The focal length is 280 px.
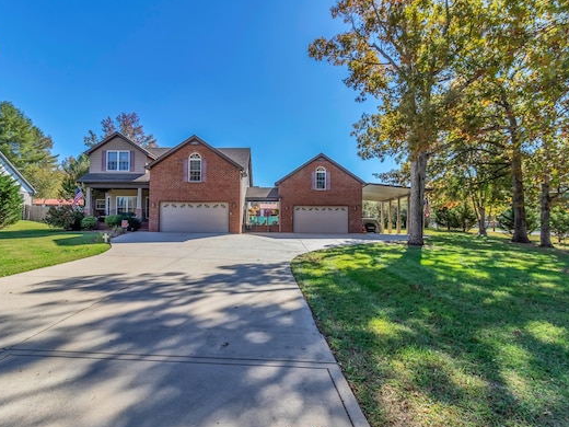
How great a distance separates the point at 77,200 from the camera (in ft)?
55.3

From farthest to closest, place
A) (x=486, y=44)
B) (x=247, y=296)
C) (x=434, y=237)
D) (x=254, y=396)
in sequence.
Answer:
(x=434, y=237) → (x=486, y=44) → (x=247, y=296) → (x=254, y=396)

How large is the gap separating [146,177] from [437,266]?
63.7ft

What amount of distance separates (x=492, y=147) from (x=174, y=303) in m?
18.4

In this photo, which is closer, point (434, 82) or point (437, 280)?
point (437, 280)

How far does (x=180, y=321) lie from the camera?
12.2 ft

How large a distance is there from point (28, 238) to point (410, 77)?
18025mm

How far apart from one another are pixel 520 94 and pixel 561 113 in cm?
91

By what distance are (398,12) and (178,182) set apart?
589 inches

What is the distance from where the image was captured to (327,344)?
3.20 m

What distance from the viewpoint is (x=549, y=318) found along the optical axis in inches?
156

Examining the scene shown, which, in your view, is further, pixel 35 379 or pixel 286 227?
pixel 286 227

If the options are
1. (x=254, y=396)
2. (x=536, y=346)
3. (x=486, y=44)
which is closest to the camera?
(x=254, y=396)

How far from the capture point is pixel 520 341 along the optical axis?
3.27 metres

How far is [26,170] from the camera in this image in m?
38.1

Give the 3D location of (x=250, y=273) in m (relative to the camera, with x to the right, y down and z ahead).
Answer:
(-0.89, 1.50, 6.95)

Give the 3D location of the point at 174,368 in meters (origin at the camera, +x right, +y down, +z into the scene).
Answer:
(-1.05, 1.46, 2.55)

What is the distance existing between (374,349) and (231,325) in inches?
69.5

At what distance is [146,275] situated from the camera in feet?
20.6

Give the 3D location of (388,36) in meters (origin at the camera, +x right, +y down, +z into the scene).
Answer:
(3.90, -6.67, 11.15)

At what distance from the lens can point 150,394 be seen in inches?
84.6

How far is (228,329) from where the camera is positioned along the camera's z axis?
11.5 feet

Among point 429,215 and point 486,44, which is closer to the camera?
point 486,44
